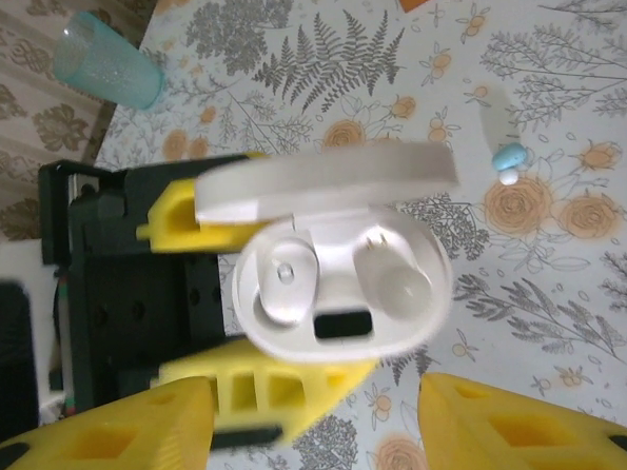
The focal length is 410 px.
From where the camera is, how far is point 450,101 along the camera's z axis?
1.021ft

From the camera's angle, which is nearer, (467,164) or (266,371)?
(266,371)

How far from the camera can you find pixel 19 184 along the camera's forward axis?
0.558 m

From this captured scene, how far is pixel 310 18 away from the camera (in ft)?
1.310

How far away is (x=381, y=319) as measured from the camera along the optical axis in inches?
4.20

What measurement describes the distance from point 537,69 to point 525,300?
0.160 m

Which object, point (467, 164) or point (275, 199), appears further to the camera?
point (467, 164)

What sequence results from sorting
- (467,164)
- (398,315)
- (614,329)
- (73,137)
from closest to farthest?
(398,315) < (614,329) < (467,164) < (73,137)

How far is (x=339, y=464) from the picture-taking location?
30.2cm

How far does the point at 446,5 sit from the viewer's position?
0.328m

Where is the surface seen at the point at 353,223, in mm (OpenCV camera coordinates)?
(11, -3, 109)

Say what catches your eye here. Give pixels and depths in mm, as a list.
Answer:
- charging case [338, 292]: 109 mm

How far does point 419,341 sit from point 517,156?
0.208 metres

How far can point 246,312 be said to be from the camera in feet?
0.369

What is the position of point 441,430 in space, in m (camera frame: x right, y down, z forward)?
(0.025, 0.038, 0.080)

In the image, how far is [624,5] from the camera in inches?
10.40

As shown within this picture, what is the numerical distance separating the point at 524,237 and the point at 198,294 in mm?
212

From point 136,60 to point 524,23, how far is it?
389 millimetres
